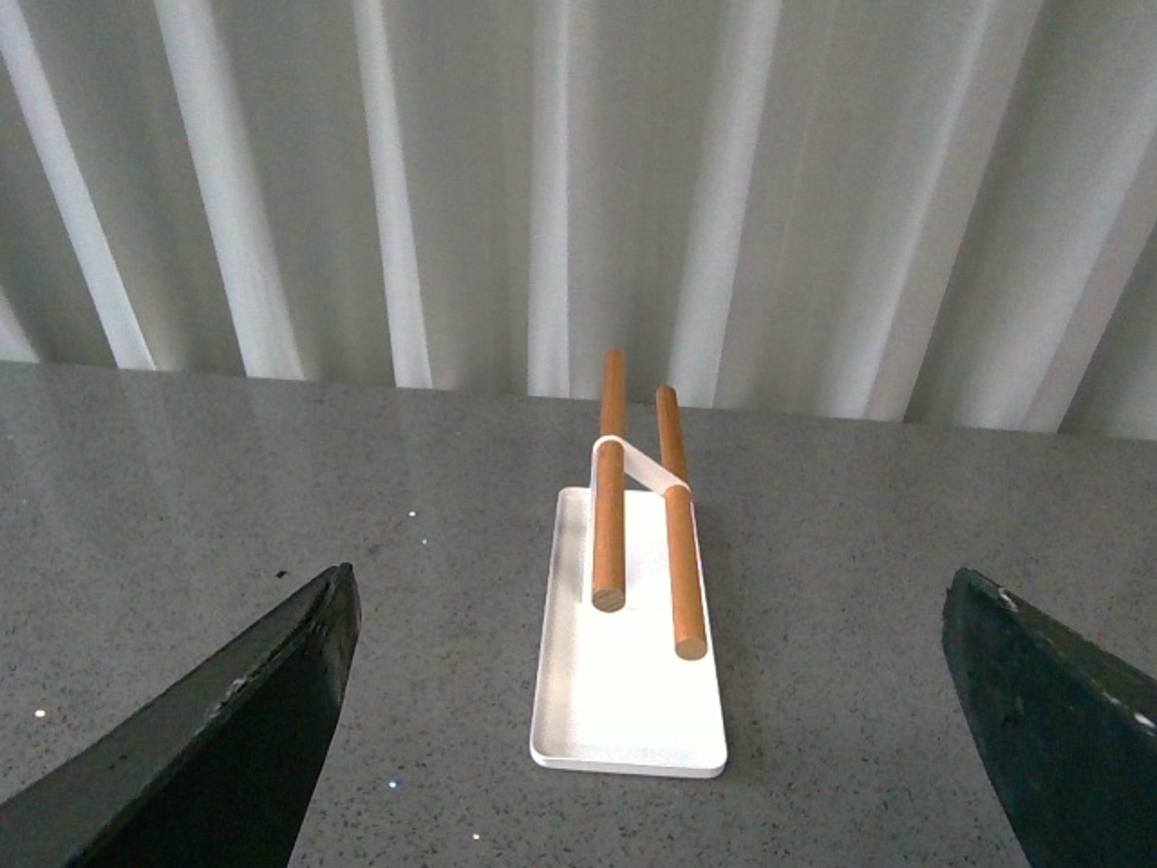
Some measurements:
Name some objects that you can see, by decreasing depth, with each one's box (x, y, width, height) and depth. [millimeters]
- white curtain: [0, 0, 1157, 438]; 612 mm
- white rectangular tray: [530, 488, 197, 290]; 420 mm
- brown wooden stick: [593, 349, 33, 262]; 349 mm
- brown wooden stick: [656, 385, 51, 275]; 313 mm

